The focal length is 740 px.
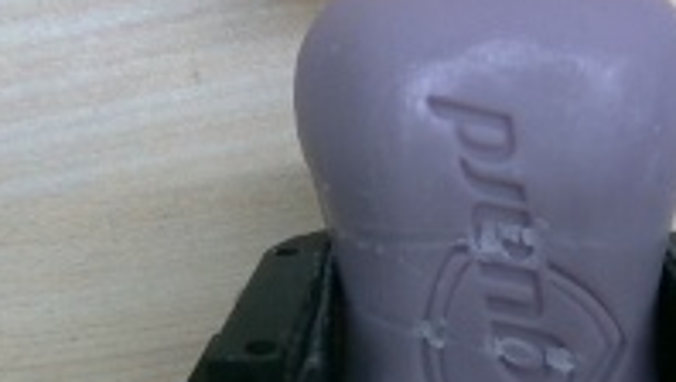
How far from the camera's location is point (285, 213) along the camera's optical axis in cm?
15.9

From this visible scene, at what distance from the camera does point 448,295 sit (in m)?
0.080

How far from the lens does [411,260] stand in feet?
0.267

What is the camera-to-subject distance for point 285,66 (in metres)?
0.160

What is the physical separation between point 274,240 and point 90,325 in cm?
4.1

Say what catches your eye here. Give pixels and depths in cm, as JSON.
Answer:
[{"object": "waisted lilac soap bar", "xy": [500, 339], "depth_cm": 7.9}]

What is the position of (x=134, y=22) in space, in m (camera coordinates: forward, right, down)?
(0.159, -0.040, -0.034)

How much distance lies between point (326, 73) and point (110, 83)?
0.086m

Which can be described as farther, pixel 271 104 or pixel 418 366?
pixel 271 104

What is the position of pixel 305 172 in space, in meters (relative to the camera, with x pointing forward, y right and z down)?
(0.160, -0.006, -0.004)

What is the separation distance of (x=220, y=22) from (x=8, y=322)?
7.5 cm

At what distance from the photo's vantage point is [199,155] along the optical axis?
15.9cm

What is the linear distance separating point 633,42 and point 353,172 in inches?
1.33

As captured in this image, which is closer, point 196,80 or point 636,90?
point 636,90

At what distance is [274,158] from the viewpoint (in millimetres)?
159

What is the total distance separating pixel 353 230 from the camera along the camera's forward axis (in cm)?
8.5

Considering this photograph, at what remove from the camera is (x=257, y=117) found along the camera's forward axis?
0.159 m
